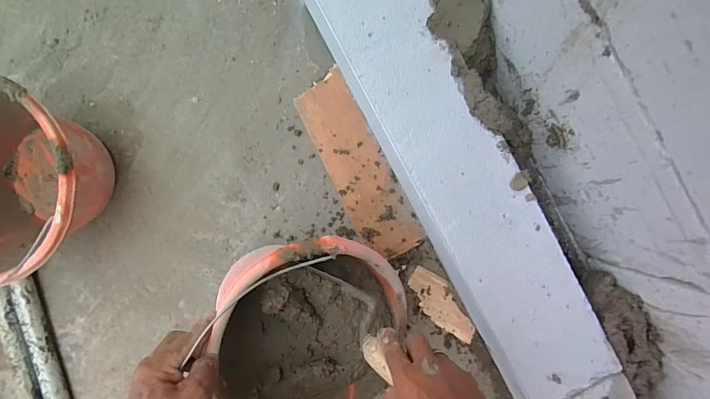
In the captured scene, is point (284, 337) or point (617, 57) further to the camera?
point (284, 337)

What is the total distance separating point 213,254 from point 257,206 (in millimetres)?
106

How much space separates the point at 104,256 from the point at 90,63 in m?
0.304

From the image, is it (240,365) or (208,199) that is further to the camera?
(208,199)

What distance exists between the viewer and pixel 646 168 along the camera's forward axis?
296 mm

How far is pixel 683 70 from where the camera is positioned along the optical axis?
0.230 meters

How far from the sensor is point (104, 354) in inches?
24.93

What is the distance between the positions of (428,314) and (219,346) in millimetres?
334

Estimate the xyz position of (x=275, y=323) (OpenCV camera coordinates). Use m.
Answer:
(-0.099, 0.155, 0.488)

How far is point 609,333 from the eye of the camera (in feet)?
1.314

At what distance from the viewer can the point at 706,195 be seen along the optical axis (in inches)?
10.28

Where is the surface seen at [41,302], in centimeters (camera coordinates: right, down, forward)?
(-49.8, 16.4, 62.1)

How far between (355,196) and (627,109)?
0.372 m

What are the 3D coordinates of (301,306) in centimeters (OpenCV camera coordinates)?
(-6.4, 12.7, 46.4)

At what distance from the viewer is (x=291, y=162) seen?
1.995 feet

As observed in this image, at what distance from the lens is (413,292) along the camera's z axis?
0.611 meters

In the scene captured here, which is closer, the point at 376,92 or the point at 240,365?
the point at 376,92

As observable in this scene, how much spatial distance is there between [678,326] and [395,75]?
0.356 metres

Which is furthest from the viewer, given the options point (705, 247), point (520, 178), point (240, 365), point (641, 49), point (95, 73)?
point (95, 73)

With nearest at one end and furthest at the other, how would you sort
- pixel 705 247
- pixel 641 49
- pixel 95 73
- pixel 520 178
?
1. pixel 641 49
2. pixel 705 247
3. pixel 520 178
4. pixel 95 73

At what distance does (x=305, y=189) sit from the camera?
24.05 inches

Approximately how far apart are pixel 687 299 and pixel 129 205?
27.81 inches

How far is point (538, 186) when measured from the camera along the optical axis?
19.30 inches
